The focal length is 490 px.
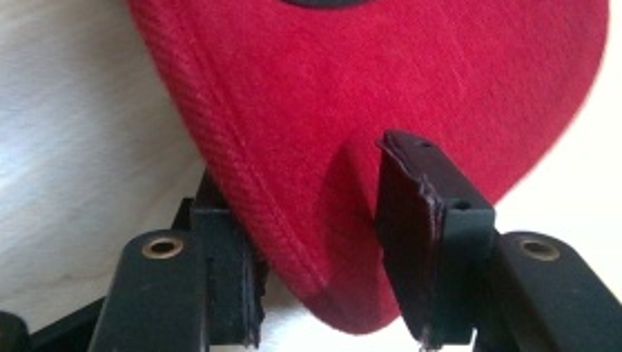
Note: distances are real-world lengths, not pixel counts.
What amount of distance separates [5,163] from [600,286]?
118mm

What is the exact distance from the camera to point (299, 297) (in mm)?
94

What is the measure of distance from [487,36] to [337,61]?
7.1 centimetres

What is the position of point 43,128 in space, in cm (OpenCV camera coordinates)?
(-6.5, -1.2, 11.3)

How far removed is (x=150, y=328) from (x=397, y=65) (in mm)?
111

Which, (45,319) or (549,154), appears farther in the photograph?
(549,154)

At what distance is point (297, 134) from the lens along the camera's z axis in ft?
0.346

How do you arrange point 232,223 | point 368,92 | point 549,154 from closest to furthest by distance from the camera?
point 232,223, point 368,92, point 549,154

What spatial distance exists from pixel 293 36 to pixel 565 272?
8.1 cm

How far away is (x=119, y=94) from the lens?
12.2cm

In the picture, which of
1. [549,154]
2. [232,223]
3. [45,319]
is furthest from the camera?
[549,154]

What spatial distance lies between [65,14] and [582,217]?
0.173 m

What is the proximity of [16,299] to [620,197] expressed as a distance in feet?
0.629

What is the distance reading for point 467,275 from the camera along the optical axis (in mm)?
77

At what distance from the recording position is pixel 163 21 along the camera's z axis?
8.4 centimetres

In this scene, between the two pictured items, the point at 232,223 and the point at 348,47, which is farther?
the point at 348,47

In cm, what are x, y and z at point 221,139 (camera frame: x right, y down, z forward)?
(-1.6, -0.7, 8.4)

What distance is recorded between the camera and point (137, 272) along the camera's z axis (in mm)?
65

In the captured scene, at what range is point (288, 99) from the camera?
0.109m

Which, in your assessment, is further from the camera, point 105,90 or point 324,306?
point 105,90

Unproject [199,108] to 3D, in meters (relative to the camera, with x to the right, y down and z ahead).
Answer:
(-0.020, -0.012, 0.084)

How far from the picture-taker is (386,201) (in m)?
0.097

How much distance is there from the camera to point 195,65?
3.41 inches
